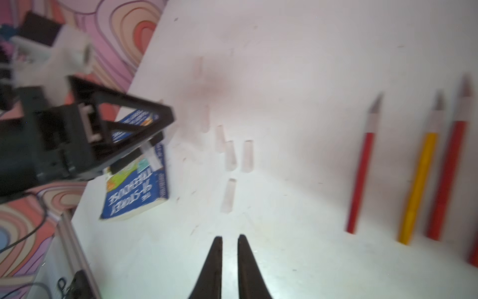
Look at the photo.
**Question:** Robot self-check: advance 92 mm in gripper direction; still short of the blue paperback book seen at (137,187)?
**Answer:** Yes

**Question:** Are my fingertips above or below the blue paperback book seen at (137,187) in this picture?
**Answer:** The fingertips appear below the blue paperback book seen at (137,187) in the picture.

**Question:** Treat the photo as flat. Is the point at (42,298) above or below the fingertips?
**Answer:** In the photo, the point at (42,298) is below the fingertips.

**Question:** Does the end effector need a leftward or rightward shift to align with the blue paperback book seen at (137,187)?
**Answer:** From what I can see, left.

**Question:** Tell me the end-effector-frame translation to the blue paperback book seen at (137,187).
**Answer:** Move 173 mm left, 106 mm down and 179 mm forward.

